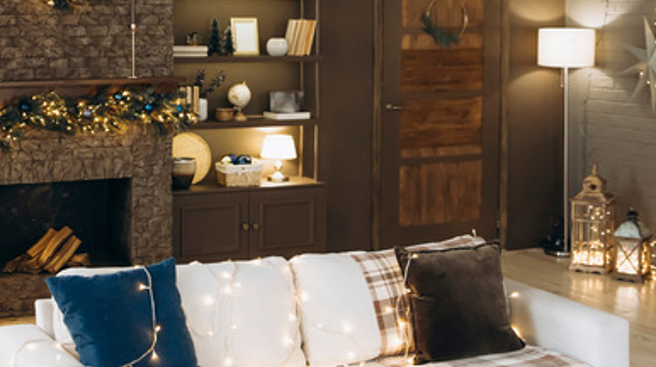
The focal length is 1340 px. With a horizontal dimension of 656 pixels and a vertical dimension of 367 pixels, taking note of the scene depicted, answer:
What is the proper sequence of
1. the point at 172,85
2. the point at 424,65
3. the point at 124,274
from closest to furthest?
the point at 124,274, the point at 172,85, the point at 424,65

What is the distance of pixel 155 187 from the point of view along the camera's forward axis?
25.4 ft

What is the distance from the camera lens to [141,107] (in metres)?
7.57

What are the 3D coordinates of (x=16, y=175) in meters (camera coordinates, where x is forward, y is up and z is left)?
(7.35, 0.04, 1.72)

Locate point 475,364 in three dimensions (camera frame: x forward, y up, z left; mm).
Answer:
(4718, -638, -518)

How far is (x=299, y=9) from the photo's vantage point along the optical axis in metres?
8.57

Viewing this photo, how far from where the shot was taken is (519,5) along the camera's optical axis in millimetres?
9362

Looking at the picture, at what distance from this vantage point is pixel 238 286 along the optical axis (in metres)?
4.71

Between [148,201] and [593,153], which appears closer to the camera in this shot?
[148,201]

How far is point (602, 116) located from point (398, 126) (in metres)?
1.43

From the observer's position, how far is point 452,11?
9.08 meters

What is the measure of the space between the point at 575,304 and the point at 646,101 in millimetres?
4137

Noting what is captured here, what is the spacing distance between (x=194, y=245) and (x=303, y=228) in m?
0.73

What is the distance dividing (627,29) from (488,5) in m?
0.95

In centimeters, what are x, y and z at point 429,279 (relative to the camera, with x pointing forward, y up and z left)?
(479, -34, -36)

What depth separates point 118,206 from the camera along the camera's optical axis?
7.95 meters

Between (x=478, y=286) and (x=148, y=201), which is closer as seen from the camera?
(x=478, y=286)

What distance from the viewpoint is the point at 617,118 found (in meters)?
9.07

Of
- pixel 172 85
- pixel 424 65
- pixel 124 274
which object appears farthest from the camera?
pixel 424 65

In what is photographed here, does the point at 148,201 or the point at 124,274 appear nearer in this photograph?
the point at 124,274

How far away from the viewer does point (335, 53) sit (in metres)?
8.70

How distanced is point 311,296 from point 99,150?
303 cm

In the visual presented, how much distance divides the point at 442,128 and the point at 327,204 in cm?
100
